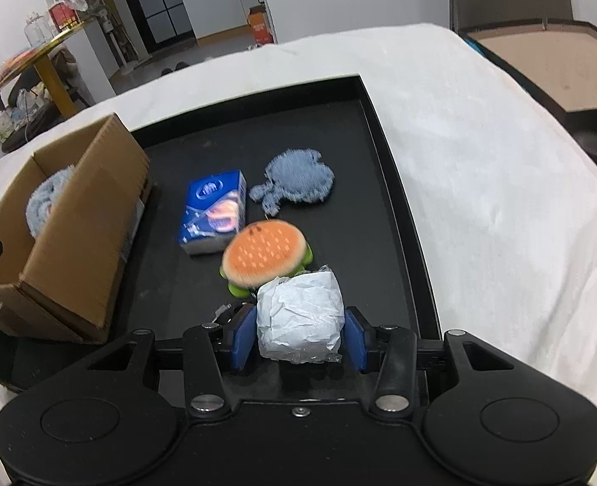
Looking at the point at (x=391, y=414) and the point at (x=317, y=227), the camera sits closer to the point at (x=391, y=414).
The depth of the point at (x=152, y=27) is 242.1 cm.
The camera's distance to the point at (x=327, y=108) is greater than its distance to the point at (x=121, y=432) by 29.7 cm.
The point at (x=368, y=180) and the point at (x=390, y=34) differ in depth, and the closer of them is the point at (x=368, y=180).
